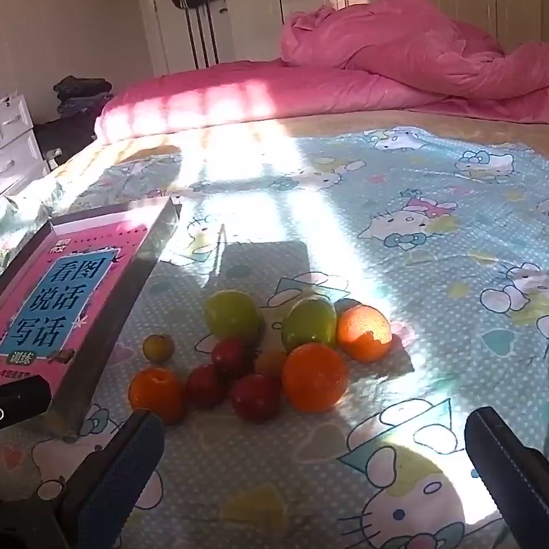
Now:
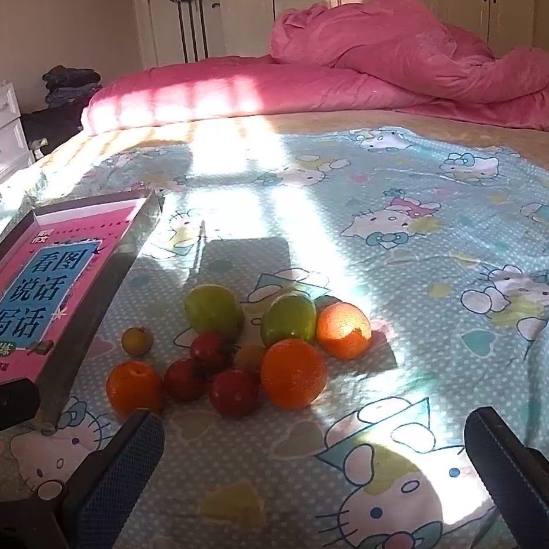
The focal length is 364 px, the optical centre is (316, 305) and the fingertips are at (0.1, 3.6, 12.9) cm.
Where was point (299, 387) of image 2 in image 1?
[321, 390]
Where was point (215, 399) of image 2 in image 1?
[236, 403]
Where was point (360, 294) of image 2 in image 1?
[380, 296]
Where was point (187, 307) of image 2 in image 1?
[207, 313]
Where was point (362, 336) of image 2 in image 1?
[382, 338]
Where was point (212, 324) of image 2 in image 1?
[232, 329]
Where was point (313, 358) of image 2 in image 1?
[334, 362]
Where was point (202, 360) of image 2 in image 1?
[223, 366]
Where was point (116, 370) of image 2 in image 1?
[138, 377]
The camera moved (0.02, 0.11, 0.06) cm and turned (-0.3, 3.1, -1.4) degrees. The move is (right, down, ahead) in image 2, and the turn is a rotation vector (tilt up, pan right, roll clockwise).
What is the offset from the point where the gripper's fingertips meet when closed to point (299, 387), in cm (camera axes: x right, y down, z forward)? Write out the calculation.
Same point in image 1: (321, 390)
Lens distortion: small
Corrected for the turn = (321, 390) rotated by (0.3, -3.1, 1.4) degrees = (299, 388)
Parallax in y = 388 - 387 = 1 px, too small to triangulate
Depth by eye ≈ 20.8 cm
Right of the camera = (x - centre x) × depth / focal length = (299 - 316) × 20.8 / 364 = -1.0 cm
Down from the camera = (y - centre y) × depth / focal length = (387 - 305) × 20.8 / 364 = 4.7 cm
Offset = (right, down, depth) - fingertips = (-1.0, 4.7, 20.8) - (0.1, 3.6, 12.9) = (-1.1, 1.1, 7.9) cm
Is that point where the fingertips would close? no
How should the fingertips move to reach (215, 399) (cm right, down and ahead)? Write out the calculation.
Same point in image 1: (236, 403)
Lens distortion: small
Corrected for the turn = (236, 403) rotated by (0.3, -3.1, 1.4) degrees = (213, 400)
Parallax in x = 213 - 215 = -2 px, too small to triangulate
Depth by eye ≈ 21.0 cm
Right of the camera ≈ -6.2 cm
Down from the camera ≈ 5.7 cm
Offset = (right, down, depth) - fingertips = (-6.2, 5.7, 21.0) - (0.1, 3.6, 12.9) = (-6.3, 2.1, 8.1) cm
Is that point where the fingertips would close? no
